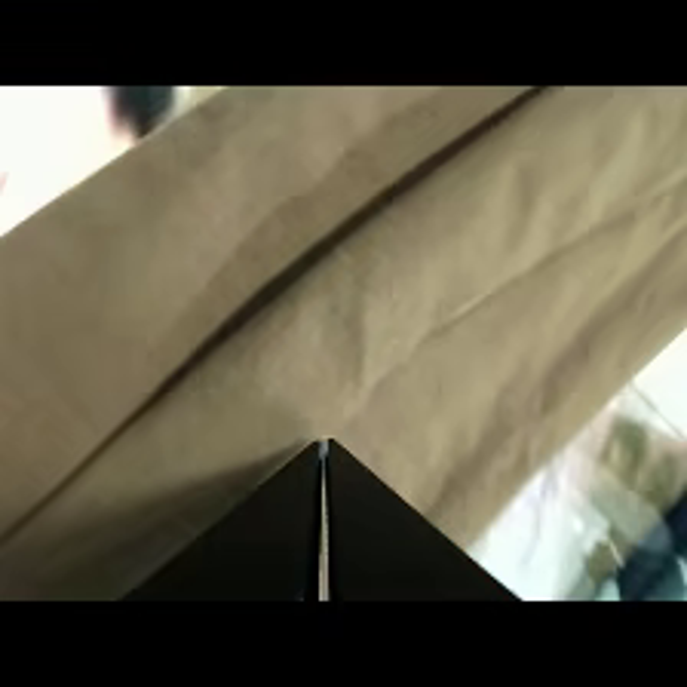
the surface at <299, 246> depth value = 0.18 m
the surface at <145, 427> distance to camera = 0.17 m
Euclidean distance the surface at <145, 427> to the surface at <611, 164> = 0.18 m
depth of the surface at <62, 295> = 0.15 m
